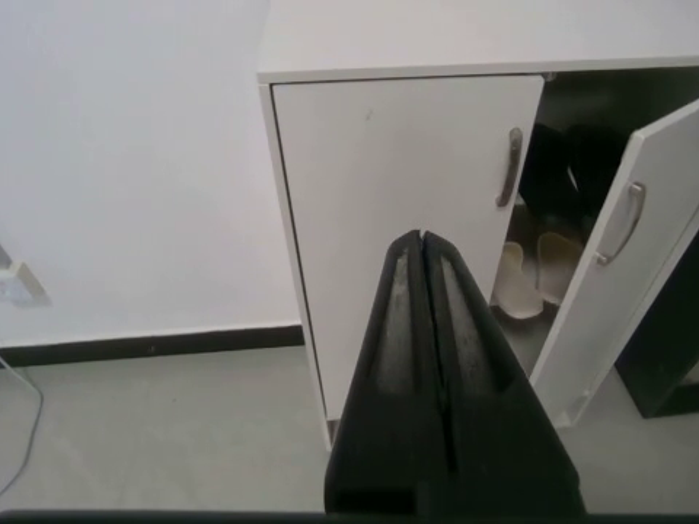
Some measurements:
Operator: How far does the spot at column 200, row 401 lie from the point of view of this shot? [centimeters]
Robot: 117.1 cm
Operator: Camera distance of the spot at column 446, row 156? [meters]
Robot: 0.524 m
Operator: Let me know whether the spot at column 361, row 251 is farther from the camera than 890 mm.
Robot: Nope
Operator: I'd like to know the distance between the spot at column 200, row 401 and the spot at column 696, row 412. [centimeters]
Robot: 120.9 cm
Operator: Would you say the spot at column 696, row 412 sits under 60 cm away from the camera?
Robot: Nope
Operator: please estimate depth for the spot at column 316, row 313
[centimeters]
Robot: 69.8 cm
